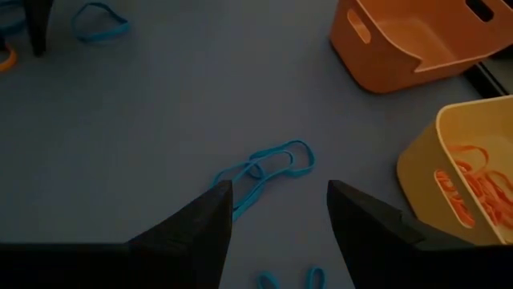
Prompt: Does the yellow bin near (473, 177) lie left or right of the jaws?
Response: right

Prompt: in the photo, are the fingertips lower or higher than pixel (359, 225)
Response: higher

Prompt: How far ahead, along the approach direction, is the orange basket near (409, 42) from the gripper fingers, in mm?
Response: 309 millimeters

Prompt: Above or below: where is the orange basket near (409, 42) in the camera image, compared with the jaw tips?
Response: above

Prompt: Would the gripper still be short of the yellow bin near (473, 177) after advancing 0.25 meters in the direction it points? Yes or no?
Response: no

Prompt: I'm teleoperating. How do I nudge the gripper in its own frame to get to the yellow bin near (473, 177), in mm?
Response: 224 millimeters to the right / 76 millimeters down / 155 millimeters forward

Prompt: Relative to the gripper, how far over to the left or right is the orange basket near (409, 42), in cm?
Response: 20.9 centimeters to the right

